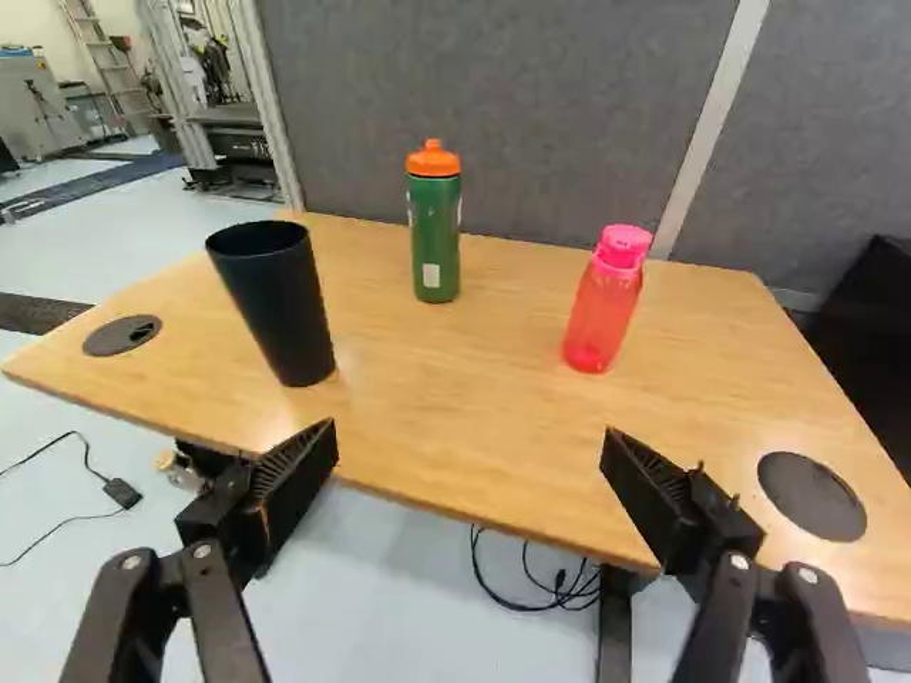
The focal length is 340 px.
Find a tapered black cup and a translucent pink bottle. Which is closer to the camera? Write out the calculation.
Tapered black cup: at (288, 315), depth: about 34.2 cm
Translucent pink bottle: at (601, 315), depth: about 37.7 cm
Comparison: 34.2 < 37.7
Closer to the camera: tapered black cup
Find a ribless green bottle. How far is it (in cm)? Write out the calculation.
Position in the image: (434, 242)
Endpoints: (432, 140), (432, 302)
Size in pixels = 302 - 140 = 162 px
True size: about 21.8 cm
Depth = focal length * true size / size in pixels = 340 * 21.8 / 162 = 45.8 cm
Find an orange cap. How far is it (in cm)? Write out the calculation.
Position in the image: (434, 160)
Endpoints: (406, 157), (459, 157)
Size in pixels = 459 - 406 = 53 px
True size: about 6.7 cm
Depth = focal length * true size / size in pixels = 340 * 6.7 / 53 = 43.0 cm
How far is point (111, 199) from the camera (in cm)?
301.6
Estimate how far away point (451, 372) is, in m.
0.436
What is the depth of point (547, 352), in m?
0.469
